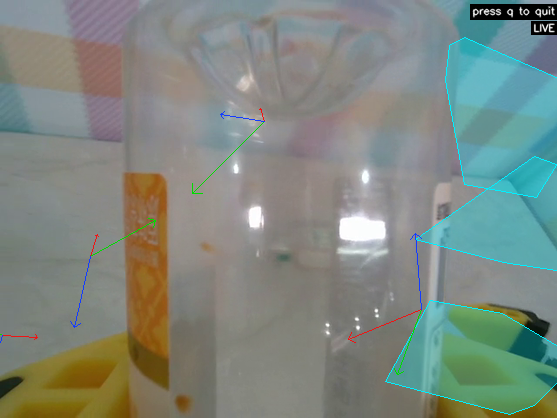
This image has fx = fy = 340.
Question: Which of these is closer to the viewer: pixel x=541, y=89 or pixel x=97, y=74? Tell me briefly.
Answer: Pixel x=97, y=74.

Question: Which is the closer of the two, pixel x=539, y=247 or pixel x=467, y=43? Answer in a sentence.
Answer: That's pixel x=467, y=43.

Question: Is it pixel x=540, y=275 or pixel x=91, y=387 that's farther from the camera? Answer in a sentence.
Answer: That's pixel x=540, y=275.

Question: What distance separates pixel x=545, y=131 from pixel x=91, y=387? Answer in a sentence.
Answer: I get 937mm.

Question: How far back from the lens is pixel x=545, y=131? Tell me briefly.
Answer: Depth: 733mm.

